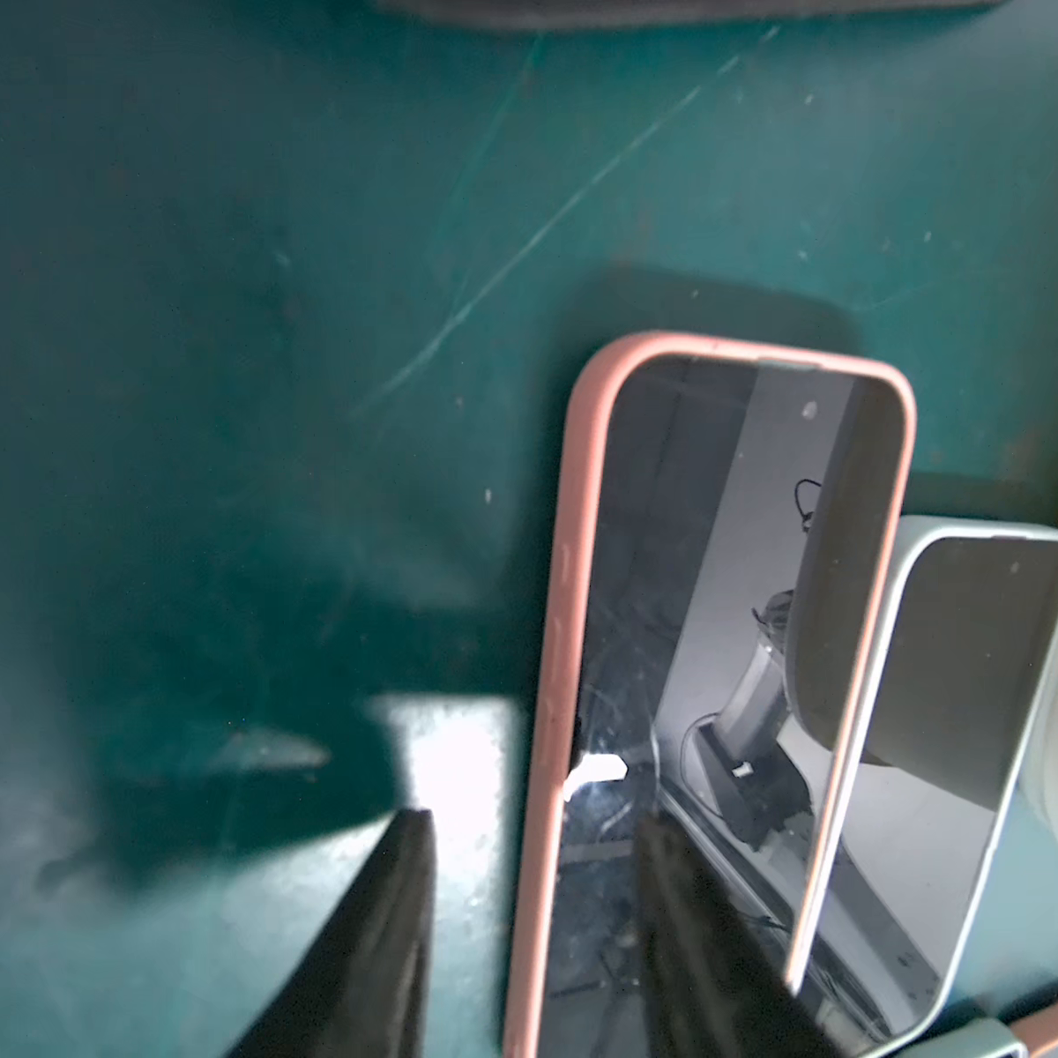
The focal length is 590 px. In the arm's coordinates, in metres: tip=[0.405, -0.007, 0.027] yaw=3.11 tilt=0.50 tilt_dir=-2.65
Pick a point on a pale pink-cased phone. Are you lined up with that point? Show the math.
Pale pink-cased phone: pixel (631, 350)
Where the gripper would land: (514, 807)
Offset right in the image: about 0.018 m
Offset up in the image: about 0.074 m
Image right, in the arm's axes = (cos(yaw), sin(yaw)) = (cos(3.11), sin(3.11)) = (-1.000, 0.032)
Image up, in the arm's axes = (-sin(yaw), cos(yaw)) = (-0.032, -1.000)
Move = offset right * image right + offset up * image up = 0.018 * (-1.000, 0.032) + 0.074 * (-0.032, -1.000) = (-0.020, -0.073) m
New position = tip + move = (0.405, -0.007) + (-0.020, -0.073) = (0.385, -0.080) m
Length of the move = sqrt((-0.020)^2 + (-0.073)^2) = 0.076 m
Lined up (within 0.02 m)? 0.076 >= 0.02, so no
